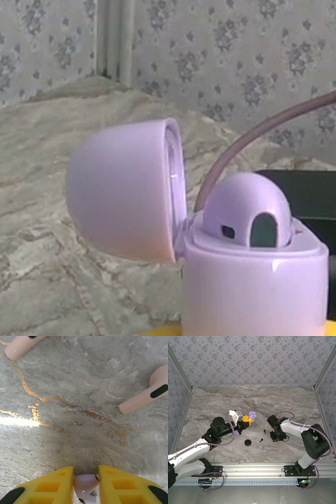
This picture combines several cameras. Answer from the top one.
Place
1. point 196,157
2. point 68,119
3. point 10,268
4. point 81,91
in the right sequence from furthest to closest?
point 81,91, point 68,119, point 196,157, point 10,268

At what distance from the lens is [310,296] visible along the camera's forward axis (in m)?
0.072

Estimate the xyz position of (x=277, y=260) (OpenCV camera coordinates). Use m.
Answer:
(0.014, 0.011, 0.069)

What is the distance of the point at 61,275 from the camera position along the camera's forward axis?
49.7 cm

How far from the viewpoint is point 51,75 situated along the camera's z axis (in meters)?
0.830

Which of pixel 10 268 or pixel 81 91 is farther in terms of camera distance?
pixel 81 91

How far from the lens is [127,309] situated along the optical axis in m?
0.472

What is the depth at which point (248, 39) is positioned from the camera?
2.512 feet

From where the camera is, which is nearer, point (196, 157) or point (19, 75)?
point (196, 157)

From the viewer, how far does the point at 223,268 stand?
7.0 centimetres

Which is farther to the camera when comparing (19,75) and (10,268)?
(19,75)

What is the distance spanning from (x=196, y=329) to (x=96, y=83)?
0.777 metres

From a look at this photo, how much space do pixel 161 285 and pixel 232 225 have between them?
0.431 m

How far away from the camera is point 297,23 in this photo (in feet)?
2.338

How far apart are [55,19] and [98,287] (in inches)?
17.59

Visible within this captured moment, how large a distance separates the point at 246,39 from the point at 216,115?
131 millimetres

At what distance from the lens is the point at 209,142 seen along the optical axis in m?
0.711

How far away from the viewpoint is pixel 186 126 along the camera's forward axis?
2.414ft

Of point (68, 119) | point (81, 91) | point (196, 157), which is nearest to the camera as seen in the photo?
point (196, 157)

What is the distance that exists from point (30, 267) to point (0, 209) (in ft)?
0.297

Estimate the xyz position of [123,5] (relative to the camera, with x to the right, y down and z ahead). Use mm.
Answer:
(-65, -246, 861)

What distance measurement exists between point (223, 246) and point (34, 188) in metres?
0.547

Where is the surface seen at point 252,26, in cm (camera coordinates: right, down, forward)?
(11.5, -19.0, 75.3)
